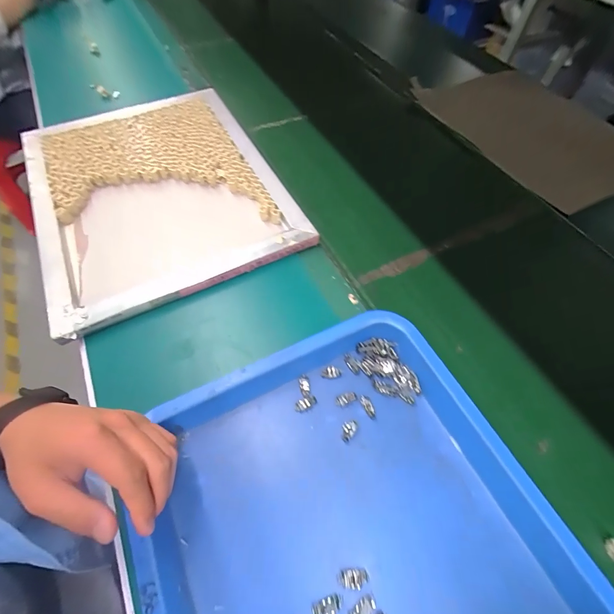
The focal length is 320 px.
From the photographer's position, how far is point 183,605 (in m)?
0.263

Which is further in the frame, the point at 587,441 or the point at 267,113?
the point at 267,113

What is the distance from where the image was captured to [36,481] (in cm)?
22.0

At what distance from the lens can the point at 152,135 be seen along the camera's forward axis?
23.66 inches

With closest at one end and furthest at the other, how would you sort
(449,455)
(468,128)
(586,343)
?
(449,455)
(586,343)
(468,128)

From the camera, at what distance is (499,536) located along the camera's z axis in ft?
0.958

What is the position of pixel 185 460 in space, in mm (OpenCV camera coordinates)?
(-127, 160, 333)

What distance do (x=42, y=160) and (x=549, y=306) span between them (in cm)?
93.3

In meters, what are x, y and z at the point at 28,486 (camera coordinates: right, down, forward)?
(-0.192, 0.124, 0.219)

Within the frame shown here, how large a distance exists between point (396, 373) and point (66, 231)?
1.765 feet

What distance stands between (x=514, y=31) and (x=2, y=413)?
2.034 m

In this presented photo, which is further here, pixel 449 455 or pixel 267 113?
pixel 267 113

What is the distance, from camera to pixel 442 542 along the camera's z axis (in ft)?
0.988

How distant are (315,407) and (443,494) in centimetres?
15.3

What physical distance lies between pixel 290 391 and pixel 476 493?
0.212 meters

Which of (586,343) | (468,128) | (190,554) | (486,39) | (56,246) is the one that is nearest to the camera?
(190,554)

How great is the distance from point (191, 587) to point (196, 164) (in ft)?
1.883

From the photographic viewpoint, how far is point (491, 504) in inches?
12.01

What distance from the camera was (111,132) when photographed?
23.68 inches

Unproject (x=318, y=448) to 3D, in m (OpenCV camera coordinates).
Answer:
(0.012, 0.153, 0.344)

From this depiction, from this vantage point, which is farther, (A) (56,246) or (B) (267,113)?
(B) (267,113)

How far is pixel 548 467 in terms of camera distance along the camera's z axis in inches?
13.65

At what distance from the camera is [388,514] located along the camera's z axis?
1.032ft
